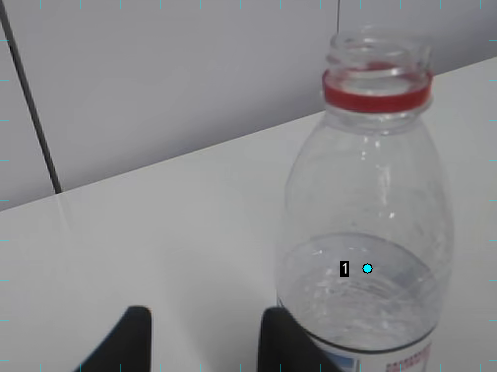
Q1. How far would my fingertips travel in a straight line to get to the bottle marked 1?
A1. About 6.6cm

